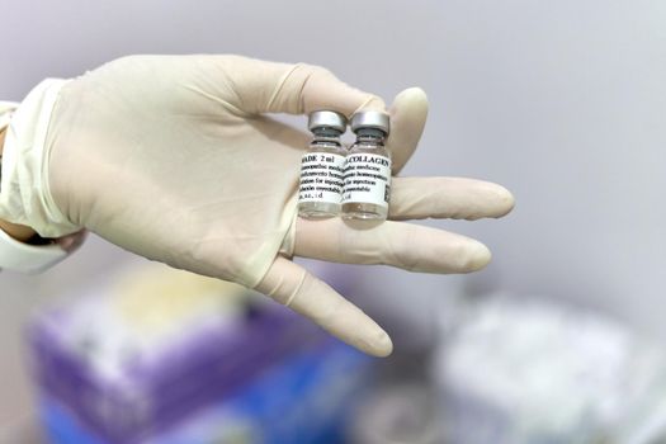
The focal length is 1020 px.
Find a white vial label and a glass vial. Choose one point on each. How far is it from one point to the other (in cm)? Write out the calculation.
White vial label: pixel (367, 179), depth ≈ 33.5 cm
Glass vial: pixel (368, 169), depth ≈ 33.6 cm
Offset across the image ≈ 0.3 cm
Depth offset = 33.6 - 33.5 = 0.1 cm
Straight-line distance = √(offset across the image² + depth offset²) = √(0.3² + 0.1²) = 0.3 cm
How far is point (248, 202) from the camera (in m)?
0.38
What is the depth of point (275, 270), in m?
0.36
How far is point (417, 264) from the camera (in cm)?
35.1
